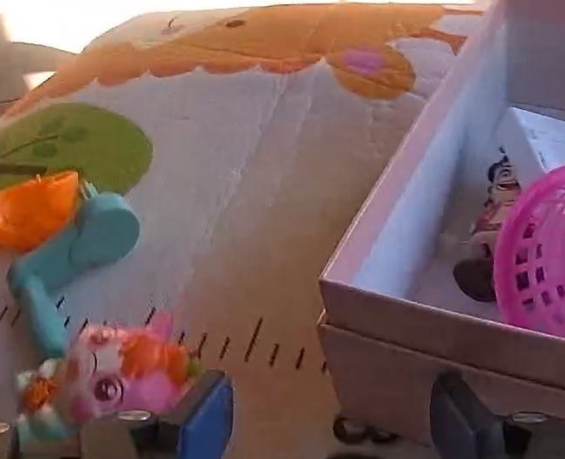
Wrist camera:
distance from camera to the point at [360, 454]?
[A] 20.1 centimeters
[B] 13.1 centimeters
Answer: A
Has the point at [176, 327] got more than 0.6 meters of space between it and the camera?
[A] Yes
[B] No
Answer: B
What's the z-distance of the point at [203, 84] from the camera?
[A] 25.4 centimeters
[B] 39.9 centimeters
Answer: B
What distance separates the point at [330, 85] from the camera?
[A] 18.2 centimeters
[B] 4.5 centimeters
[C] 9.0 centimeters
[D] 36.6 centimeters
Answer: D
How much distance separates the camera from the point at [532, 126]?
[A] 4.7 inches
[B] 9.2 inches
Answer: B
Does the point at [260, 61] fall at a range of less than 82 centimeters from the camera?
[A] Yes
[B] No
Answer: A
